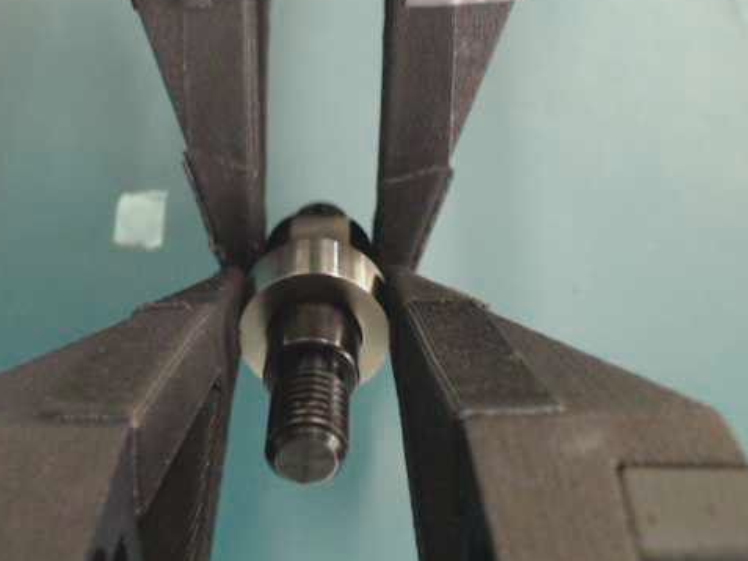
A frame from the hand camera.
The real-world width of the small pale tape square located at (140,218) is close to 1.0 cm.
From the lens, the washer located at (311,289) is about 15.1 cm away.
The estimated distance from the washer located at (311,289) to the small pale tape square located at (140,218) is 6.6 cm.
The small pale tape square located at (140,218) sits 20.5 cm from the camera.
